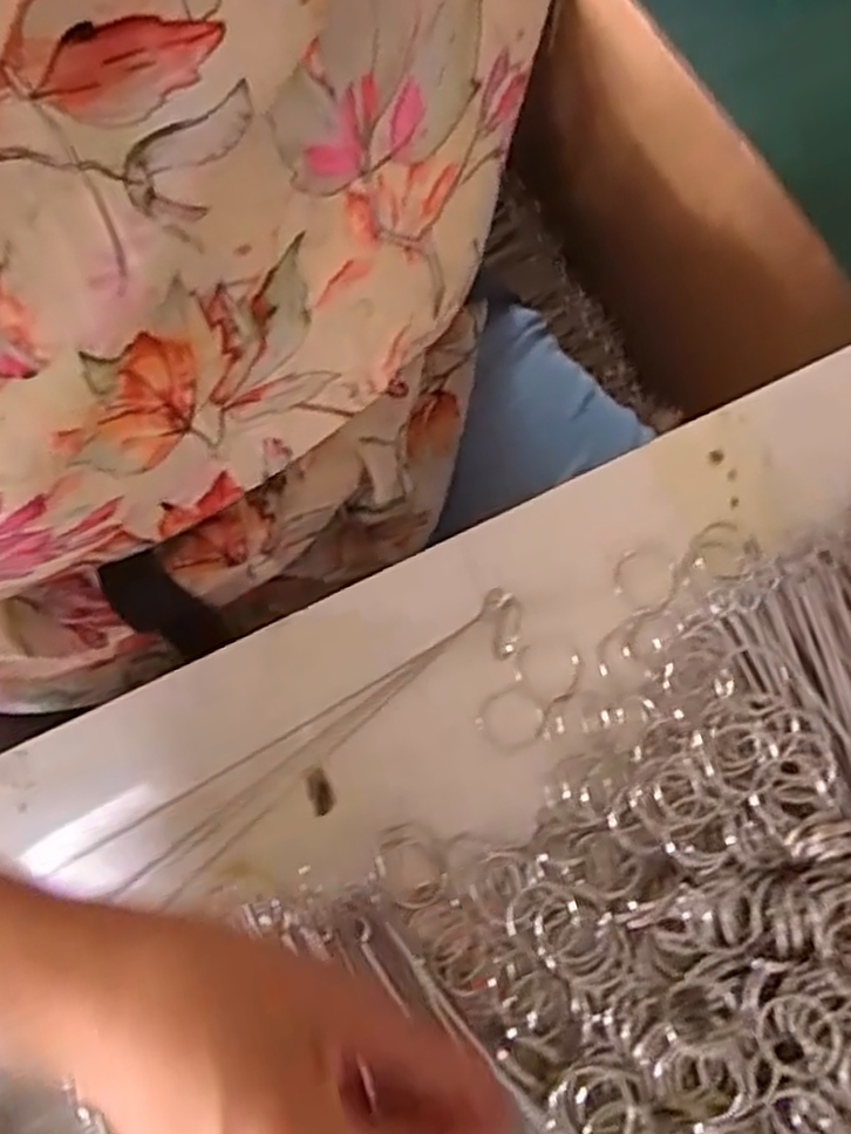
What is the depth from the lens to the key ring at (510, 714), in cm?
34.6
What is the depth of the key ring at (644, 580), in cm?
36.0
